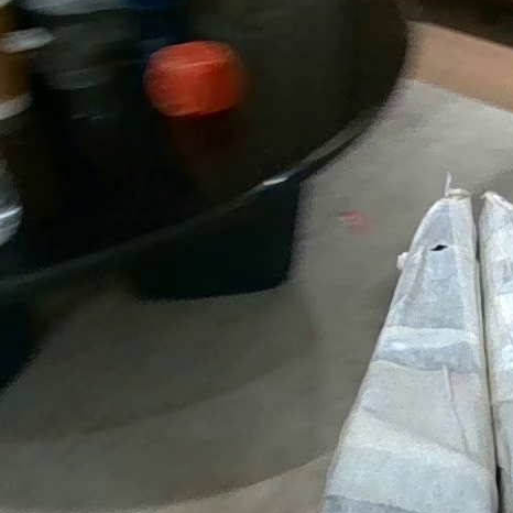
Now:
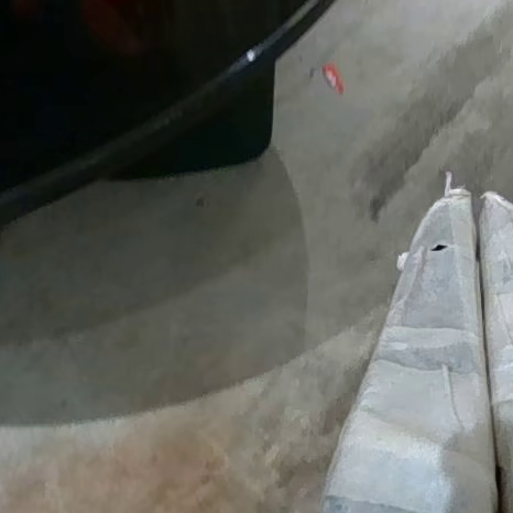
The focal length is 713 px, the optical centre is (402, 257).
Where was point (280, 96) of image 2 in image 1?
[301, 234]
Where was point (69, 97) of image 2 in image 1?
[157, 188]
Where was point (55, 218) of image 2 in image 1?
[94, 330]
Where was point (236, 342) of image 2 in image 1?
[253, 446]
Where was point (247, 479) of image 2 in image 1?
out of view
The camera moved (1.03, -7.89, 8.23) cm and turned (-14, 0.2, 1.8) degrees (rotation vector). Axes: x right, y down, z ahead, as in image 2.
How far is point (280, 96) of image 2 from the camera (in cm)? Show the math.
Match in image 1: (301, 234)
Lens distortion: small
With the camera's turn undone = (301, 234) rotated by (14, -0.2, -1.8) degrees = (291, 58)
Parallax in y = 58 - 96 = -38 px
Pixels from centre = 58 - 257 = -199 px
Depth = (focal length * move down - pixels from centre * move ahead) / parallax = (713 * (-7.89) - (-199) * 8.23) / (-38) = (-5625.57 - (-1637.77)) / (-38) = -3987.8 / (-38) = 104.9 cm
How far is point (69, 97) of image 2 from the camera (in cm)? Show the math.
Match in image 1: (157, 188)
Lens distortion: small
With the camera's turn undone = (157, 188) rotated by (14, -0.2, -1.8) degrees = (136, 12)
Parallax in y = 12 - 97 = -85 px
Pixels from centre = 12 - 257 = -245 px
Depth = (focal length * move down - pixels from centre * move ahead) / parallax = (713 * (-7.89) - (-245) * 8.23) / (-85) = (-5625.57 - (-2016.35)) / (-85) = -3609.22 / (-85) = 42.5 cm
